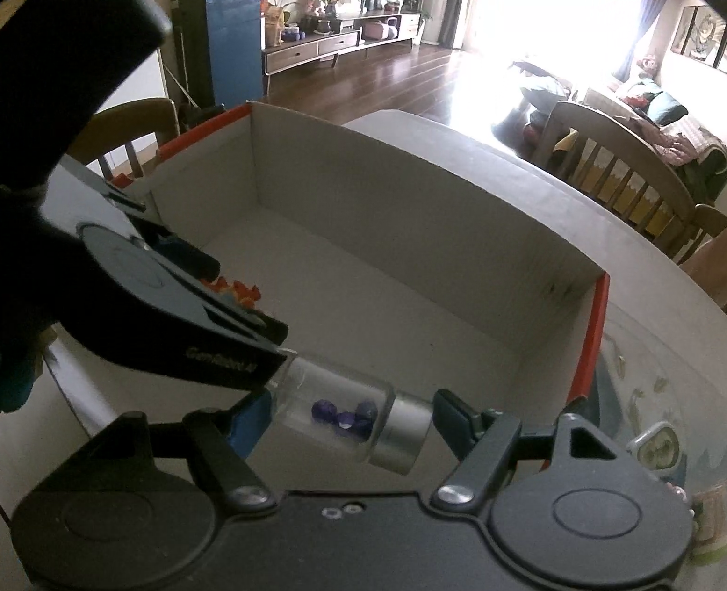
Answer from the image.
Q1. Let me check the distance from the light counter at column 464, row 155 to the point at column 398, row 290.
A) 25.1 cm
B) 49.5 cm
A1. A

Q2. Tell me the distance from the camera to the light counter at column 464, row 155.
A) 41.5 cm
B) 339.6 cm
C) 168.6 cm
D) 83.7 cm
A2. A

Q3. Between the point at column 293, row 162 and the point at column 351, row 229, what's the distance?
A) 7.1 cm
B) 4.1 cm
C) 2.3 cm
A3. A

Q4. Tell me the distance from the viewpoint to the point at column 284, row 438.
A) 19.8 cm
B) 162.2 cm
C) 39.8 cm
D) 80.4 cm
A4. A

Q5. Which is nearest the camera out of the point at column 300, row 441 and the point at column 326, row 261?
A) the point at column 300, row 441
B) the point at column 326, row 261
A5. A

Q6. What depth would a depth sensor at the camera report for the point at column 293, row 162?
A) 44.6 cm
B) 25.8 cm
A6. B

